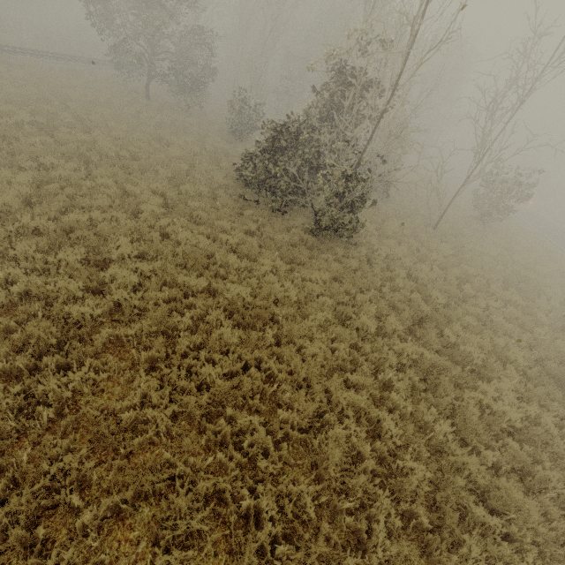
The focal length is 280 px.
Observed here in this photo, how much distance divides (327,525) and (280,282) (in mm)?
5190

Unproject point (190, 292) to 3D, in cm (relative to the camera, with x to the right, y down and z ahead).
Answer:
(-229, 25, 702)

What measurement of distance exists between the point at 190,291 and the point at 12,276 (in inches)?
139

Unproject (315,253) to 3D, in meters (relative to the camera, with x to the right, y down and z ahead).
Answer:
(1.19, -1.03, 10.17)

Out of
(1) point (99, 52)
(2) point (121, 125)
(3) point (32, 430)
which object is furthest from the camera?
(1) point (99, 52)

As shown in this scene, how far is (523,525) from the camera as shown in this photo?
15.1 feet

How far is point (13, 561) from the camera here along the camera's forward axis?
3.13m

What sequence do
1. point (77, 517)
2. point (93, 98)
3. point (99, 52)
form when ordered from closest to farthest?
1. point (77, 517)
2. point (93, 98)
3. point (99, 52)

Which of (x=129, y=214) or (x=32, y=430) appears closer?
(x=32, y=430)

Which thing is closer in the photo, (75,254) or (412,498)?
(412,498)

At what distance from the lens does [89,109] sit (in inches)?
644

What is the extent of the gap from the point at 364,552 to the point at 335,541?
41 cm

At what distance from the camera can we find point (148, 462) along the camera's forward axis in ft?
12.9

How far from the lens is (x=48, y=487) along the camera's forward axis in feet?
11.7

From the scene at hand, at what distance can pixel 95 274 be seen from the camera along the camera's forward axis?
21.4 feet

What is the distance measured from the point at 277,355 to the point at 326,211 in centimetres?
601

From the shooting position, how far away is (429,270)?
12.3m

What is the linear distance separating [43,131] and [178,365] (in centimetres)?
1279

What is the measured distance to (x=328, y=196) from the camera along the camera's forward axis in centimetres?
962

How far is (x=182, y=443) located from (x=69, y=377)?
2.03 metres

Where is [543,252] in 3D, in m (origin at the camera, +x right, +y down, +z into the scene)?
(18.96, -2.21, 20.53)

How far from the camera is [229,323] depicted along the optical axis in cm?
629
